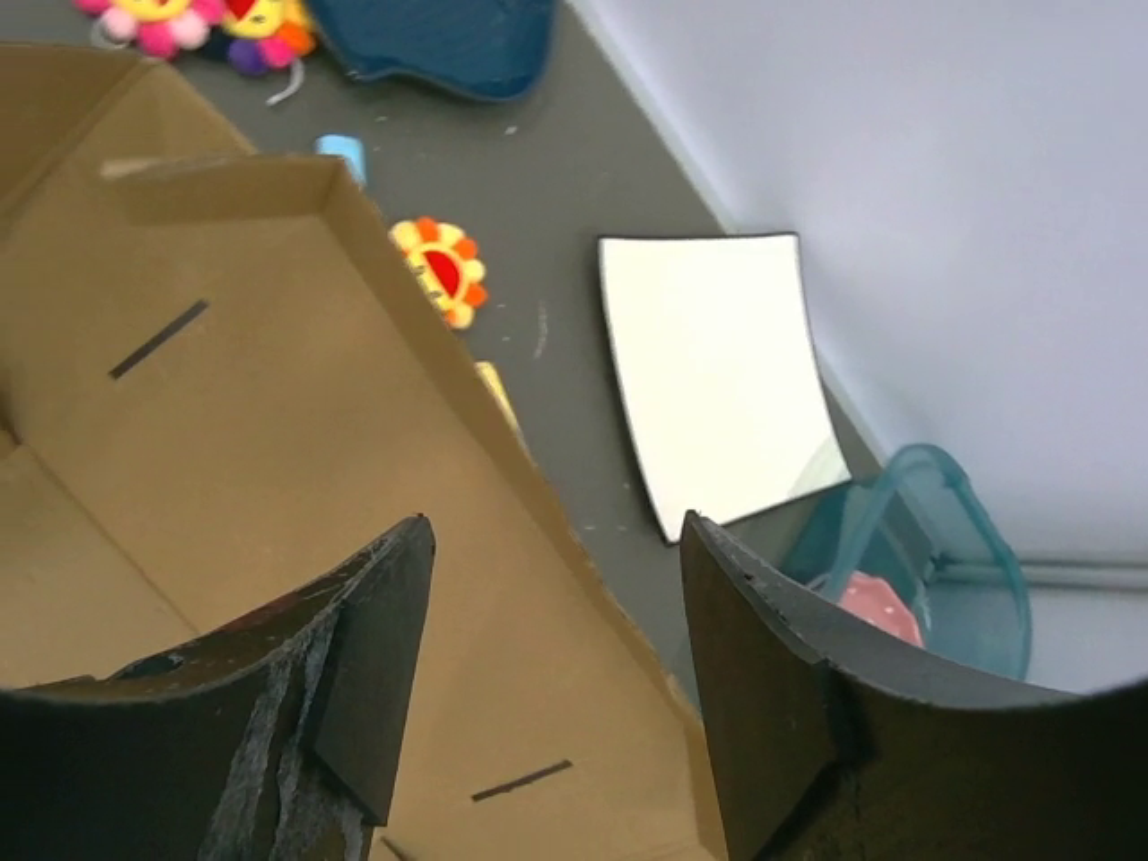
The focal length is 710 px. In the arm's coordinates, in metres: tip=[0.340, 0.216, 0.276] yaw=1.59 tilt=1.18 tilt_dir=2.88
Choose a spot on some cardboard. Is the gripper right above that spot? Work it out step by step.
Cardboard: at (237, 386)
Going straight down, the gripper lands at: (274, 566)
Gap right in the image ≈ -0.039 m
Gap up in the image ≈ 0.067 m
Image right, in the arm's axes = (cos(yaw), sin(yaw)) = (cos(1.59), sin(1.59)) = (-0.019, 1.000)
Image up, in the arm's axes = (-sin(yaw), cos(yaw)) = (-1.000, -0.019)
Move = gap right × image right + gap up × image up = -0.039 × (-0.019, 1.000) + 0.067 × (-1.000, -0.019) = (-0.066, -0.040) m
New position = tip + move = (0.340, 0.216) + (-0.066, -0.040) = (0.274, 0.176) m
Length of the move = √((-0.066)² + (-0.040)²) = 0.077 m
Lined up (within 0.02 m)? 0.077 ≥ 0.02, so no
